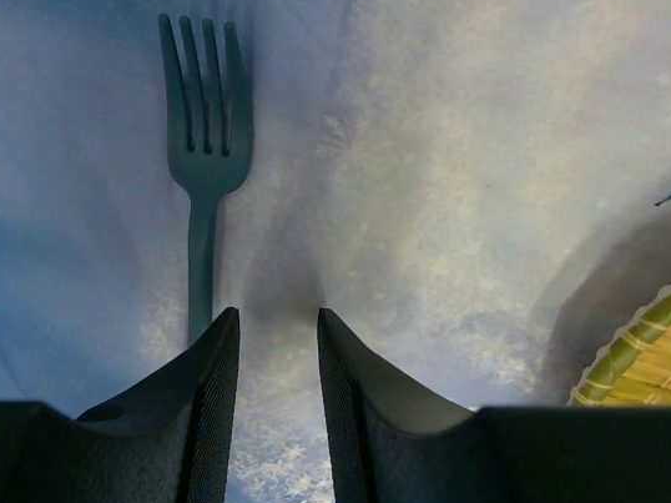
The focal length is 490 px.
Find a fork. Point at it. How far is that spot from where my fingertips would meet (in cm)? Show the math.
Where the fingertips would meet: pixel (276, 322), depth ≈ 14.9 cm
Fork: pixel (210, 131), depth ≈ 12.9 cm
Forward = object depth - fingertip depth = 12.9 - 14.9 = -2.0 cm
Right of the fingertips ≈ -1.7 cm
Down from the fingertips ≈ -5.3 cm
Total distance = sqrt(forward^2 + right^2 + down^2) = sqrt((-2.0)^2 + (-1.7)^2 + (-5.3)^2) = 5.9 cm
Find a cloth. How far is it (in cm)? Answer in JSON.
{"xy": [468, 154], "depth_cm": 12.5}
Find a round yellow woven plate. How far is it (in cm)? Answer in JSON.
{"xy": [640, 371], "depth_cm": 14.0}
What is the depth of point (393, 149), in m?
0.12
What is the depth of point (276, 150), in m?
0.13
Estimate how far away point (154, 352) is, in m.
0.17
